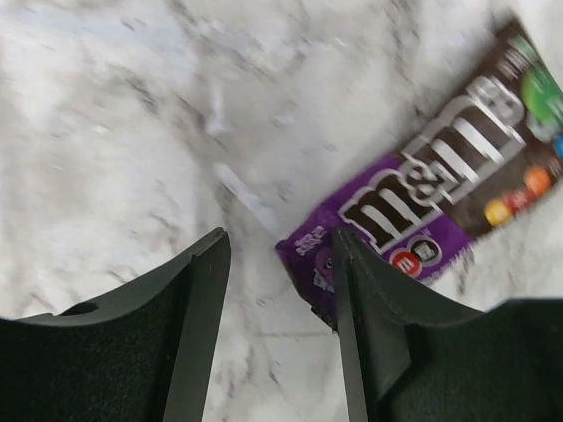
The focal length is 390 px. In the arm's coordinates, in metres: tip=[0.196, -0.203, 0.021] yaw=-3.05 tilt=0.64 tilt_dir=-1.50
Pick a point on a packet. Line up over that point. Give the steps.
Packet: pixel (445, 183)
Going straight down, the gripper lands at: (280, 226)
Offset right in the image: about 0.056 m
Offset up in the image: about 0.023 m
Image right, in the arm's axes = (cos(yaw), sin(yaw)) = (cos(-3.05), sin(-3.05)) = (-0.996, -0.091)
Image up, in the arm's axes = (-sin(yaw), cos(yaw)) = (0.091, -0.996)
Move = offset right * image right + offset up * image up = 0.056 * (-0.996, -0.091) + 0.023 * (0.091, -0.996) = (-0.054, -0.028) m
Target = tip + move = (0.196, -0.203) + (-0.054, -0.028) = (0.142, -0.231) m
Length of the move = sqrt((-0.054)^2 + (-0.028)^2) = 0.061 m
Lined up before the move (within 0.02 m)? 0.061 >= 0.02, so no
